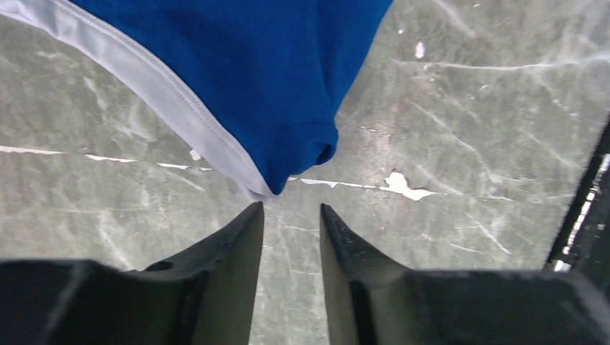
**Question:** what depth is the spot at [538, 143] at
**Answer:** The spot at [538, 143] sits about 199 mm away.

**Question:** Does the spot at [463, 131] appear deeper in the image than the spot at [325, 32]?
**Answer:** Yes.

**Question:** Need depth of the spot at [31, 121] from the camera.
**Answer:** Its depth is about 171 mm.

**Question:** Say how much deeper the spot at [429, 82] sits than the spot at [292, 113].
**Answer:** Depth difference is 28 mm.

**Question:** How far is the spot at [88, 63] from me, looking through this camera?
**Answer:** Approximately 164 mm.

